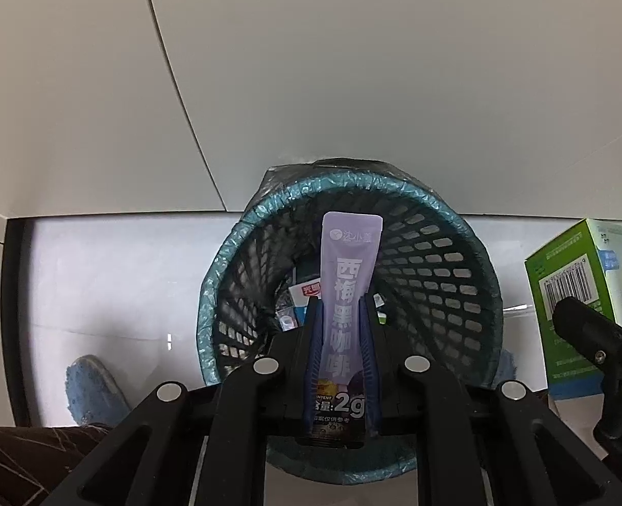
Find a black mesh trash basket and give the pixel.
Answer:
[444, 275]

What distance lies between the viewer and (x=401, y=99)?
178 mm

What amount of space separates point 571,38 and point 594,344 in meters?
0.16

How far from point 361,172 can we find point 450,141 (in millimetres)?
82

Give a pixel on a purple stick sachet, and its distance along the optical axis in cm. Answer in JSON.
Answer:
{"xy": [348, 285], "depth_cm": 13.3}

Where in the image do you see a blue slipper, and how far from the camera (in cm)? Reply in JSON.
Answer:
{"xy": [94, 382], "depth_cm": 39.1}

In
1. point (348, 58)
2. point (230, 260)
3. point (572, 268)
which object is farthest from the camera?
point (230, 260)

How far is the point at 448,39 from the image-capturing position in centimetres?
12.1

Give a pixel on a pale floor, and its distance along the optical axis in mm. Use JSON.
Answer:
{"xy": [112, 285], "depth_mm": 462}

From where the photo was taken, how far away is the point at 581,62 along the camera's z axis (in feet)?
0.36

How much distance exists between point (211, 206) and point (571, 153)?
417mm

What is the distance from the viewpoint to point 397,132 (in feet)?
0.72

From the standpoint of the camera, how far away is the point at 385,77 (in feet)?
0.52

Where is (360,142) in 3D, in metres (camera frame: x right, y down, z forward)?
(0.038, -0.086, 0.235)

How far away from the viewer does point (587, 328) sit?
0.08 metres

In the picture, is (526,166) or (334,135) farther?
(526,166)

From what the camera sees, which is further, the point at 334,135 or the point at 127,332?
the point at 127,332

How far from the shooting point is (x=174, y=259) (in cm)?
48.2

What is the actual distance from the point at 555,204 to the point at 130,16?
22.31 inches

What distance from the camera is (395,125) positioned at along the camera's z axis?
0.21 meters

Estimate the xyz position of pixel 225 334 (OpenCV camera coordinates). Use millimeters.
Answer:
(-77, 74, 270)
